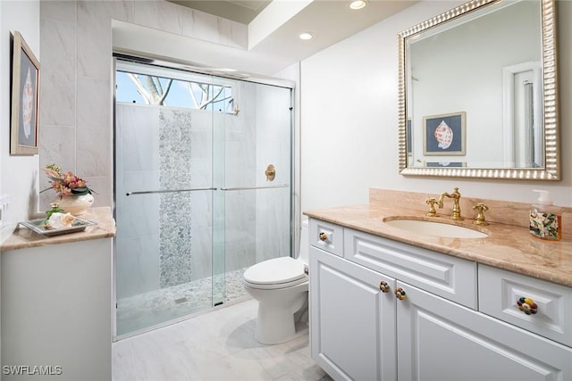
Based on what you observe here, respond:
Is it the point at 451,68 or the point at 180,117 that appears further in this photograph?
the point at 180,117

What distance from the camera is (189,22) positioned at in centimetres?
223

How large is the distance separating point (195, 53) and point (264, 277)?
196 cm

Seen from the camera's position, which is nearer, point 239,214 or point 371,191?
point 371,191

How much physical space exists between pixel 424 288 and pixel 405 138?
1.01 meters

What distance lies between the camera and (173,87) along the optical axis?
2.51 m

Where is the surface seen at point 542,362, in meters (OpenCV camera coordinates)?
(0.69, 0.46, 0.80)

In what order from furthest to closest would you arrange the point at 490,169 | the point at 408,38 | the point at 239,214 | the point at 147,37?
the point at 239,214 → the point at 147,37 → the point at 408,38 → the point at 490,169

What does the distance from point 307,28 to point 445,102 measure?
1.05 metres

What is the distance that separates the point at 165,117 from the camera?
2.49 metres

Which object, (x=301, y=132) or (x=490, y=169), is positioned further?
(x=301, y=132)

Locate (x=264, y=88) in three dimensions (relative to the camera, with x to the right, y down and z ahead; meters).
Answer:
(-0.20, -0.92, 2.70)

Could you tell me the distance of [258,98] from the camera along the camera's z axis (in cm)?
269

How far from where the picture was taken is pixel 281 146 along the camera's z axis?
111 inches

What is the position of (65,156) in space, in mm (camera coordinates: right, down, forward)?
(-1341, -207, 1818)

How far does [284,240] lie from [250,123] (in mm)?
1156

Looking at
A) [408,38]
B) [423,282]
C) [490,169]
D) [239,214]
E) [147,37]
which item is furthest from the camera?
[239,214]

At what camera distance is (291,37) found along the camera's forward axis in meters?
2.21

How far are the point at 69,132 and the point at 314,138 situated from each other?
1744 mm

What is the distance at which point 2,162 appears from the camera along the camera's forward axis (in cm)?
115

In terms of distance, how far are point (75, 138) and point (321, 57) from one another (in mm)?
1868

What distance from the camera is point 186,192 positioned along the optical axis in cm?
259

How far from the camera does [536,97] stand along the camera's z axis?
1.27 metres
